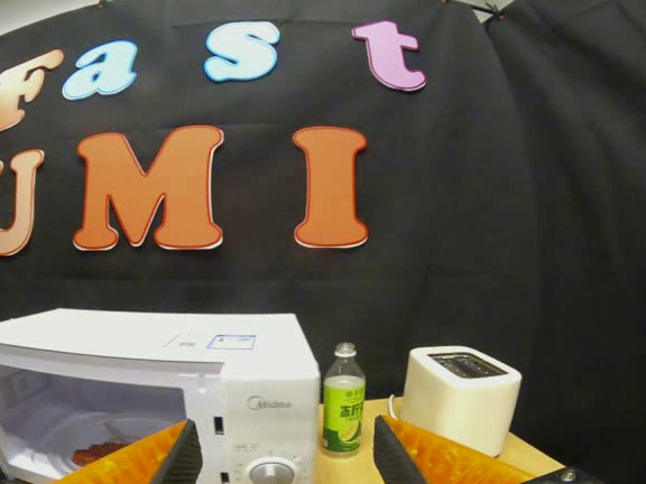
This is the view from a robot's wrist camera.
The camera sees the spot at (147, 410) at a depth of 0.477 metres.
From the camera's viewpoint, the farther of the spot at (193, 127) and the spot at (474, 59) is the spot at (474, 59).
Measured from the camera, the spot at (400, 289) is 0.764 metres away.
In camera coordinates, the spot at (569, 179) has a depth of 0.721 metres.
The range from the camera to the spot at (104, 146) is 0.693 metres.
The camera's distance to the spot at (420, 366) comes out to 0.516 metres.
